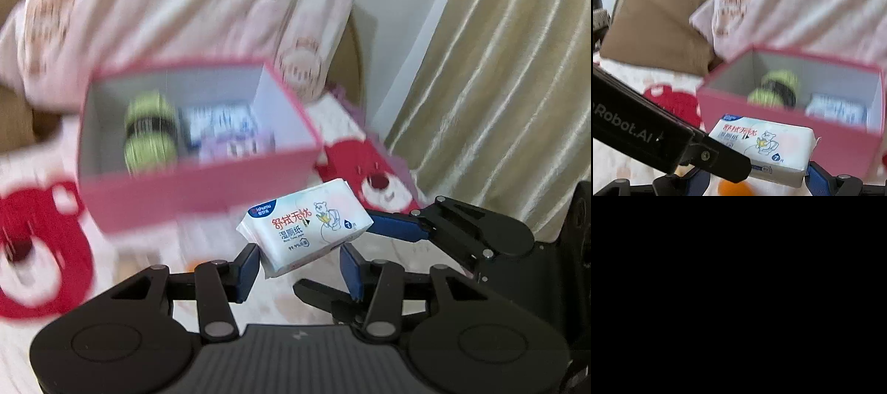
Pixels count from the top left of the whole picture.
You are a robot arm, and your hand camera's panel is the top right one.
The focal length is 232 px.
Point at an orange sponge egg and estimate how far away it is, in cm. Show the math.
Location: (736, 192)
Edge pixels: (717, 192), (755, 195)
Apparent size = sqrt((755 - 717)^2 + (195 - 192)^2) = 38 px
True size: about 5.2 cm
Distance from the camera = focal length * true size / apparent size = 232 * 5.2 / 38 = 31.7 cm
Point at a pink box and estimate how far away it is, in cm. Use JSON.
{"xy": [845, 145], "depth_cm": 29.0}
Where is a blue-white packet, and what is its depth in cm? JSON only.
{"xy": [839, 111], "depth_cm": 43.5}
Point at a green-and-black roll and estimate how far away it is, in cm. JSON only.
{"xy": [774, 89], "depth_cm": 41.0}
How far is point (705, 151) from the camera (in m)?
0.111
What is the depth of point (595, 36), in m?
1.168
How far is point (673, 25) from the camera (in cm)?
60.4
